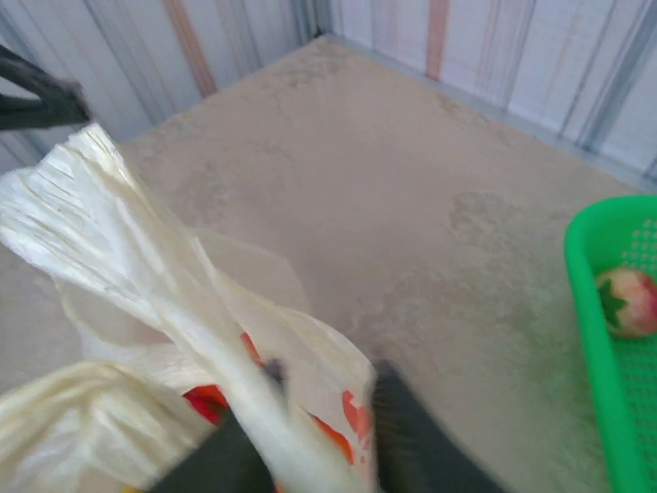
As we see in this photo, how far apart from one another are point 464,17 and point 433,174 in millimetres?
237

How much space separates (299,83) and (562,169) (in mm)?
424

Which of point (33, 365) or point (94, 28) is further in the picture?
point (94, 28)

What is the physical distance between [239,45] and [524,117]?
51.8cm

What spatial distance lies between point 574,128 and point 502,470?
0.432m

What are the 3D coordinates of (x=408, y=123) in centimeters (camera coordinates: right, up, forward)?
(11.8, 17.3, 58.0)

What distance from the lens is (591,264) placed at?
1.143ft

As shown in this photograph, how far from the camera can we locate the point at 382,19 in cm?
68.1

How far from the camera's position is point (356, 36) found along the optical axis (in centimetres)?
75.8

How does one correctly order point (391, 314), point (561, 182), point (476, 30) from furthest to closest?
point (476, 30)
point (561, 182)
point (391, 314)

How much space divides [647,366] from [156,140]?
0.674 m

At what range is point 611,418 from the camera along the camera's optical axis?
23.9 cm

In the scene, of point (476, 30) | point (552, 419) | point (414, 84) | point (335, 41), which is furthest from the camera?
point (335, 41)

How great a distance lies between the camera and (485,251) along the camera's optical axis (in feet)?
1.424

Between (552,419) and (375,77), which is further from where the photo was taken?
(375,77)

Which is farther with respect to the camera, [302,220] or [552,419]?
[302,220]

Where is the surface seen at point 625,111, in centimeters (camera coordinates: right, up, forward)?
(34.7, 15.3, 46.4)

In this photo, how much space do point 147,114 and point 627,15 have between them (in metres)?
0.701

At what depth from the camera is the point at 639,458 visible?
226 mm

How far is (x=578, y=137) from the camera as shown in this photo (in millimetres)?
525

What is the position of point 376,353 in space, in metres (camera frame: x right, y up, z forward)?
(0.047, -0.104, 0.382)

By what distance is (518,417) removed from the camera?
0.333m

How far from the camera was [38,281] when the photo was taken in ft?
1.625
